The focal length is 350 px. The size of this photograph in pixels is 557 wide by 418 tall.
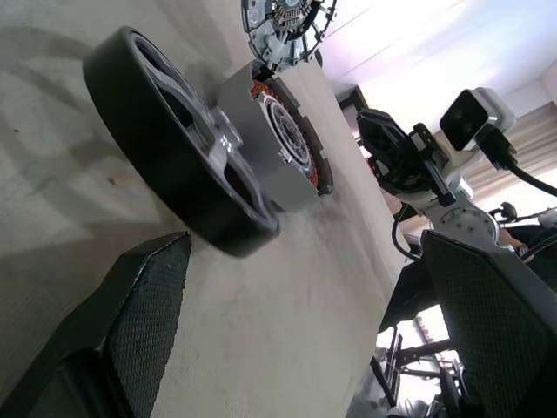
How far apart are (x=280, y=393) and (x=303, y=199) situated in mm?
111

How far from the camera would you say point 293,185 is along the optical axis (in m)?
0.204

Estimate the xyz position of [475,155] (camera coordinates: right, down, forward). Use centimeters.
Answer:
(16.9, -5.0, 29.7)

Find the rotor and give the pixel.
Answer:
(175,165)

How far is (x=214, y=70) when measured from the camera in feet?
0.803

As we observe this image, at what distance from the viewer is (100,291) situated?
0.067 metres

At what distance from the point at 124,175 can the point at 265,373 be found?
99mm

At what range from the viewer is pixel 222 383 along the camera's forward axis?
4.82 inches

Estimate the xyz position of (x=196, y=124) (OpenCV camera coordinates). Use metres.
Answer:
(-0.031, -0.032, 0.124)

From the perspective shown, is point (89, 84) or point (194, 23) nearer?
point (89, 84)

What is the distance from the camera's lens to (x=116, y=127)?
9.3 centimetres

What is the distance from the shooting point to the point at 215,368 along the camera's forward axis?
122mm

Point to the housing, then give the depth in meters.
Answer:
(278, 151), 0.189 meters

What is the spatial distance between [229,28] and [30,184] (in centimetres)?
27.0

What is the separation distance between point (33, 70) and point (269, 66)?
0.484 feet

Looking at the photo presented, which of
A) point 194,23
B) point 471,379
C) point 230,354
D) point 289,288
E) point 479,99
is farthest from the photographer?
point 479,99

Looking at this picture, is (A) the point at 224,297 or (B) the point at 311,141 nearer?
(A) the point at 224,297

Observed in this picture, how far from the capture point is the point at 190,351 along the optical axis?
4.56 inches

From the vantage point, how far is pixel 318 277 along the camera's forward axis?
24.1cm
